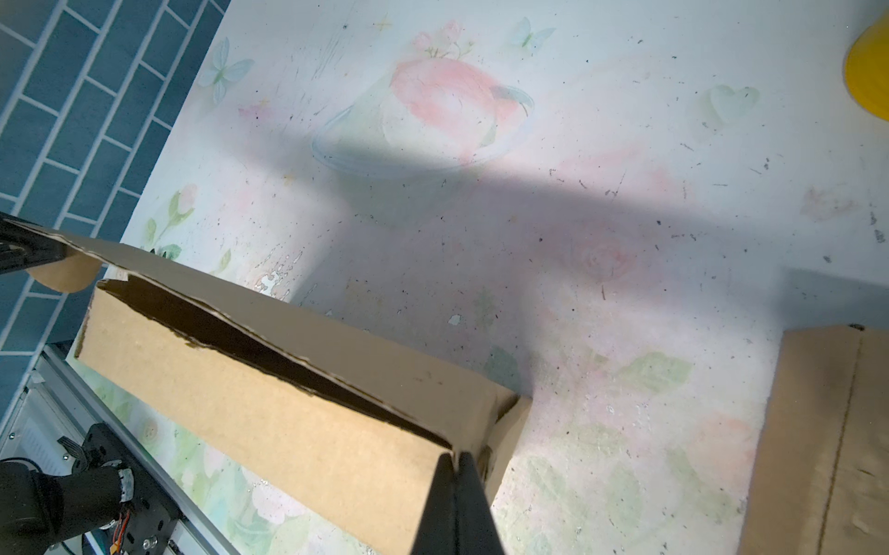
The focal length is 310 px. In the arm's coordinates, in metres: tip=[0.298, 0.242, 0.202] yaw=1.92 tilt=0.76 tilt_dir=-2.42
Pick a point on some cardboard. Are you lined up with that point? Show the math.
Cardboard: pixel (819, 484)
Spot straight below the gripper: (474, 446)
Error right in the image ≈ 0.161 m
Error up in the image ≈ -0.030 m
Image right, in the arm's axes = (cos(yaw), sin(yaw)) = (cos(1.92), sin(1.92)) = (-0.342, 0.940)
Image up, in the arm's axes = (-sin(yaw), cos(yaw)) = (-0.940, -0.342)
Move = error right × image right + error up × image up = 0.161 × (-0.342, 0.940) + (-0.030) × (-0.940, -0.342) = (-0.027, 0.162) m
New position = tip + move = (0.298, 0.242) + (-0.027, 0.162) = (0.271, 0.404) m
Distance to move = √((-0.027)² + 0.162²) = 0.164 m
Lined up (within 0.02 m)? 0.164 ≥ 0.02, so no
